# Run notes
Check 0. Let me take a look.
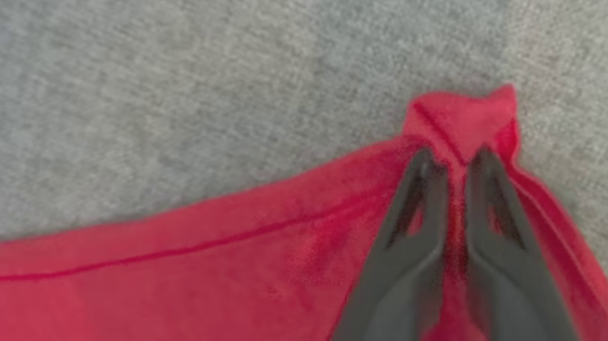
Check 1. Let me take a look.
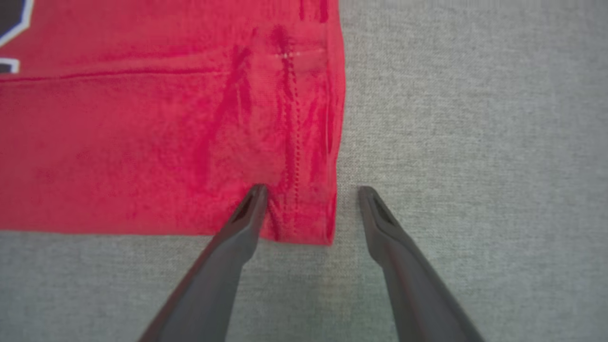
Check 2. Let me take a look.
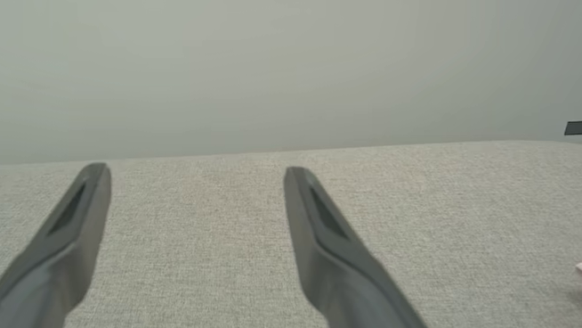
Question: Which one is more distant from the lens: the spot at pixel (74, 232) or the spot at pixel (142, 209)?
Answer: The spot at pixel (142, 209).

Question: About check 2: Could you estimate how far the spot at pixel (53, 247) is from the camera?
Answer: Roughly 2.9in.

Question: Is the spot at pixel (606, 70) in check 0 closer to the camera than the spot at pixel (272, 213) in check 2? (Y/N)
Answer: Y.

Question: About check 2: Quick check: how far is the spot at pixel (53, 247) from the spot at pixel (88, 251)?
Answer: Roughly 0.3in.

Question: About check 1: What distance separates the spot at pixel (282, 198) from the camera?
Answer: Roughly 3.9in.

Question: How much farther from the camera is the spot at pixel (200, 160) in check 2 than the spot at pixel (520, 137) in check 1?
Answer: 13.8in.

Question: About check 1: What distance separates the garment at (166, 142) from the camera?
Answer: Roughly 3.9in.

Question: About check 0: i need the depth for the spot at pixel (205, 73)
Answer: Roughly 3.4in.

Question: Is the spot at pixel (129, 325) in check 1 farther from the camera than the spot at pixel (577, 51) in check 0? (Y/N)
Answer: Y.

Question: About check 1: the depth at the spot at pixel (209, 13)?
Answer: Roughly 3.9in.

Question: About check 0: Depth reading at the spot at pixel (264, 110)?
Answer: Roughly 3.4in.

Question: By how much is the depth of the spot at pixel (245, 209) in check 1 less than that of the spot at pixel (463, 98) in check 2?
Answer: 21.8in.

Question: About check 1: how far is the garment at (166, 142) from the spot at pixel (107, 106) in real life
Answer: Roughly 1.2in.

